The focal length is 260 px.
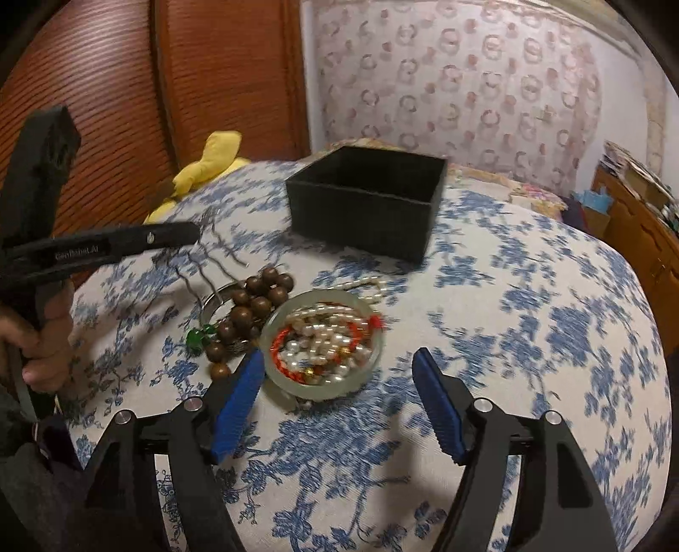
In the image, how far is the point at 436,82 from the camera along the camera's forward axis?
139.2 centimetres

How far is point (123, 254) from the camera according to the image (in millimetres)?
111

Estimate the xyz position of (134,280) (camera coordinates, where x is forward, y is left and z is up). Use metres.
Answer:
(0.224, 0.224, 0.006)

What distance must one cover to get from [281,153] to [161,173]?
0.663 m

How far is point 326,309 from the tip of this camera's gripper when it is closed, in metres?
0.035

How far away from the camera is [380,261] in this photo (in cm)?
21.6

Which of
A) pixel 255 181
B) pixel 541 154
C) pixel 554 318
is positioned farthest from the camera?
pixel 541 154

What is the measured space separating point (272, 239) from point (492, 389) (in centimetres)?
22.7

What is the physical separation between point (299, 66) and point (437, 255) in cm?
146.2

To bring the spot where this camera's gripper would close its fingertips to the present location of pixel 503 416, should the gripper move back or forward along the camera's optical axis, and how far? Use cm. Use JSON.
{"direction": "back", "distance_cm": 6.5}

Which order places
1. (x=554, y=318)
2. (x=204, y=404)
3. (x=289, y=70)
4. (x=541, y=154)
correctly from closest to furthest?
(x=204, y=404)
(x=554, y=318)
(x=289, y=70)
(x=541, y=154)

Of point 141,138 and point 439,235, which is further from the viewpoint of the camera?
point 141,138

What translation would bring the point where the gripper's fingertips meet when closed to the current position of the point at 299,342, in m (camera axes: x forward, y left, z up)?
(0.031, 0.025, 0.002)

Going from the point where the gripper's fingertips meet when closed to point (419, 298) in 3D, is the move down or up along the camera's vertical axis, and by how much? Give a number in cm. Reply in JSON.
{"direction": "up", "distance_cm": 2.8}

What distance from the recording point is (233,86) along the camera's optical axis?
0.764 meters

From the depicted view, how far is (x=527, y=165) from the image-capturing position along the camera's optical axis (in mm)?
1443

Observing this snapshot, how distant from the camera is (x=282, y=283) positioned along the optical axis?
0.567 ft

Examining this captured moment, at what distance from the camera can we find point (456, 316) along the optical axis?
6.67 inches

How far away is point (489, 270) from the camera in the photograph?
200 millimetres

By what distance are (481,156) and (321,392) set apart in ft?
7.031

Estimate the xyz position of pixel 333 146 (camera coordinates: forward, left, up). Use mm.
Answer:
(1308, 26, 779)

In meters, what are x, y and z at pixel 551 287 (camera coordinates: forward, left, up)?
(0.180, -0.194, -0.001)

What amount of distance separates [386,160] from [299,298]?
204 mm

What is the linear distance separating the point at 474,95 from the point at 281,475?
2.176 meters

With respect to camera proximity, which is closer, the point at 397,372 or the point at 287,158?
the point at 397,372

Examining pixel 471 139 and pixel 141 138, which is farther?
pixel 471 139

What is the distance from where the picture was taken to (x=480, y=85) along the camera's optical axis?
125.1 centimetres
